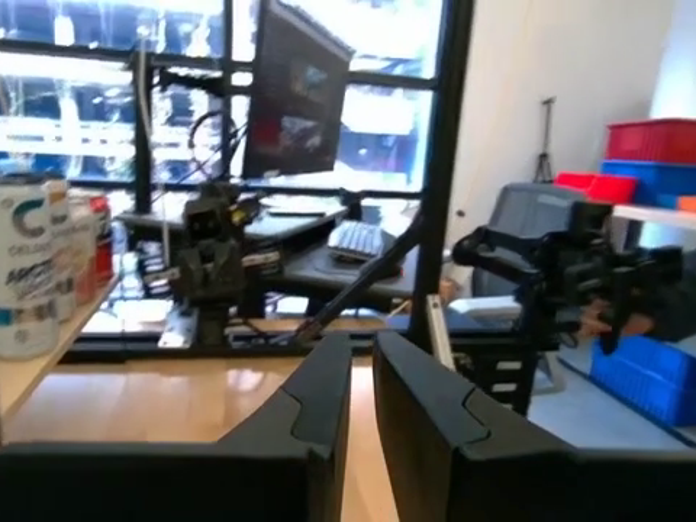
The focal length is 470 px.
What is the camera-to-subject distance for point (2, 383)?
355 mm

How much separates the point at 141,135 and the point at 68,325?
811 mm

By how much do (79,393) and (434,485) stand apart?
0.679 meters

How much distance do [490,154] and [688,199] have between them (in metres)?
1.547

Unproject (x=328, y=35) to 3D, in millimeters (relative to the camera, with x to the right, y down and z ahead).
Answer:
(-53, -593, 1236)

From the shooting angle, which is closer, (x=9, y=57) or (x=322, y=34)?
(x=322, y=34)

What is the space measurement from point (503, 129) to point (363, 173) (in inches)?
43.12

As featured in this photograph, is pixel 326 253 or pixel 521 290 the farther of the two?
pixel 326 253

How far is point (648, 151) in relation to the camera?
95.89 inches

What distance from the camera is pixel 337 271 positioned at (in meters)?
1.081

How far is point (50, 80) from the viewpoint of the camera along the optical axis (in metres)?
2.868

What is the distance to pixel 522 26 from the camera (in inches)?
133.77

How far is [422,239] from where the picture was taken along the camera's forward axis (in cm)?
78.6

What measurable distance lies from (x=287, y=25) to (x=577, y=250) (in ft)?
2.497

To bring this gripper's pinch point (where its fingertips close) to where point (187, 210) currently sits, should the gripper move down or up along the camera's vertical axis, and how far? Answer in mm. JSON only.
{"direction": "up", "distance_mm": 84}

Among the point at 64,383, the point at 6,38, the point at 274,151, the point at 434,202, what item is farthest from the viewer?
the point at 6,38

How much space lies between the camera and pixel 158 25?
293.9 cm

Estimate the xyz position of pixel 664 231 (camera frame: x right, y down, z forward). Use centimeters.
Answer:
(176.7, -16.5, 273.9)

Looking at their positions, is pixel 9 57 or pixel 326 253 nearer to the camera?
pixel 326 253

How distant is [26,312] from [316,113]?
3.332 feet

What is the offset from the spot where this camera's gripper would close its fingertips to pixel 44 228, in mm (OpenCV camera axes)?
(-273, -49, 288)

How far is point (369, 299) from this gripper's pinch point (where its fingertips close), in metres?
0.917

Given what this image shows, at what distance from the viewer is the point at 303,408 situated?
0.067 meters

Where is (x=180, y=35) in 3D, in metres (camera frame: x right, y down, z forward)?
(-1.090, -1.466, 2.978)

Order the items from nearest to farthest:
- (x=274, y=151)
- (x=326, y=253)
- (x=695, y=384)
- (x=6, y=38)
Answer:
(x=274, y=151)
(x=326, y=253)
(x=695, y=384)
(x=6, y=38)

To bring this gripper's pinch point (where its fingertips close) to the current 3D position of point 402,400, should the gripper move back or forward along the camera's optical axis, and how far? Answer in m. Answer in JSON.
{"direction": "back", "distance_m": 0.031}

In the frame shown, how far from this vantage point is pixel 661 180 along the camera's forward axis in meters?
2.333
